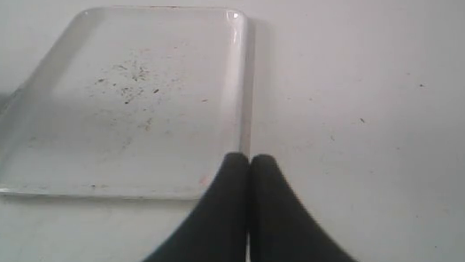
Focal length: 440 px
the tray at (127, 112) distance along gripper axis: 0.237m.
the tray L-R distance from jaws: 0.101m to the left.
